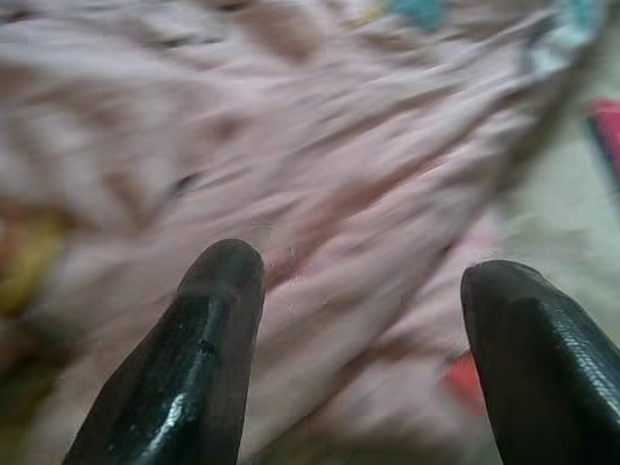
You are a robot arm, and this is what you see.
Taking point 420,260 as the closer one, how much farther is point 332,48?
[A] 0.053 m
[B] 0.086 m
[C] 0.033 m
[A] 0.053 m
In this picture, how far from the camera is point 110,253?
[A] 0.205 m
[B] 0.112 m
[A] 0.205 m
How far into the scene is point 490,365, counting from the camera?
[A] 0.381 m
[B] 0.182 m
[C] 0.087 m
[C] 0.087 m
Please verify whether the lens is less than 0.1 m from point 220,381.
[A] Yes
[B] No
[A] Yes
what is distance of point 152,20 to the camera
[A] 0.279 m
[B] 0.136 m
[A] 0.279 m
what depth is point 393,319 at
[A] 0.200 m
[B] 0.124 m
[A] 0.200 m
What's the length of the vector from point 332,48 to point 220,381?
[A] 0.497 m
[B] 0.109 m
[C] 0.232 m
[C] 0.232 m
